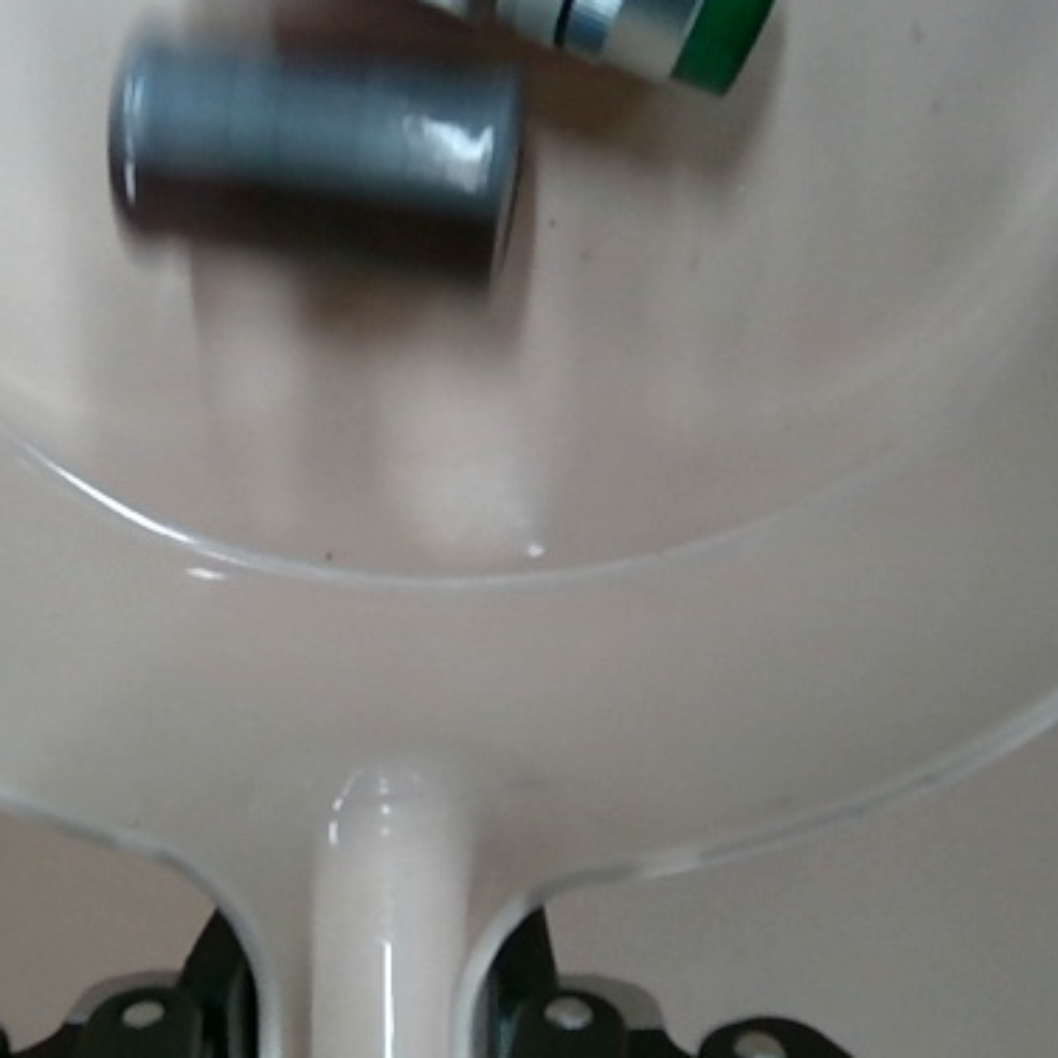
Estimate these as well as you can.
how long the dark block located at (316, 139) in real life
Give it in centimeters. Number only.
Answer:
6.2
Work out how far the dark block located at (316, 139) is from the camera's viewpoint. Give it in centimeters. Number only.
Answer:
16.2
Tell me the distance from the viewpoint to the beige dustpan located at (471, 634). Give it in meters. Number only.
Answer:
0.178
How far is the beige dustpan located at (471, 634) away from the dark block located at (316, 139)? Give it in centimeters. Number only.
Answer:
8.0
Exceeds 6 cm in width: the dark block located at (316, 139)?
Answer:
no
